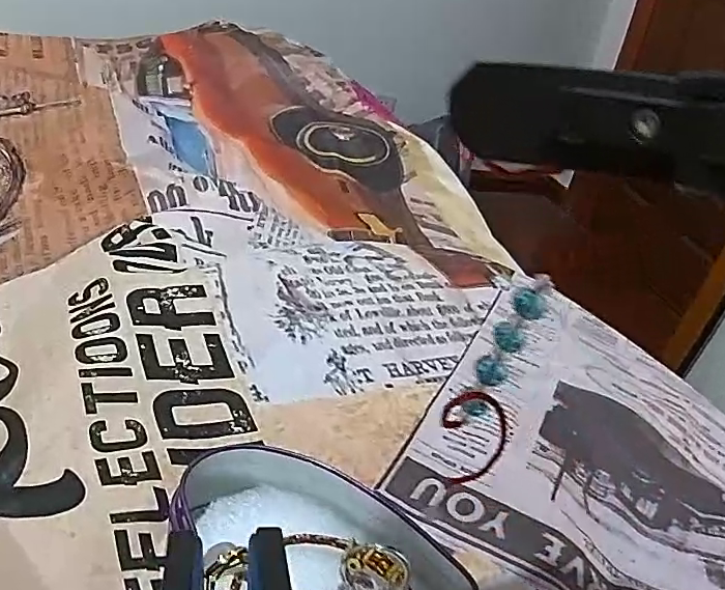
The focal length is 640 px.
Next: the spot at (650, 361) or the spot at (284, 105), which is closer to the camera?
The spot at (650, 361)
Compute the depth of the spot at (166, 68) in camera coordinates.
73.7 cm
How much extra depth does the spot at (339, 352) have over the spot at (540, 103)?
20.9 cm
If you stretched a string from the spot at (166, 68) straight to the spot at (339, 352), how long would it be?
57.3 cm
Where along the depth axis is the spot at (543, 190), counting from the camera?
236.7 cm
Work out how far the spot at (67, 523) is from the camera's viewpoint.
18.7 cm
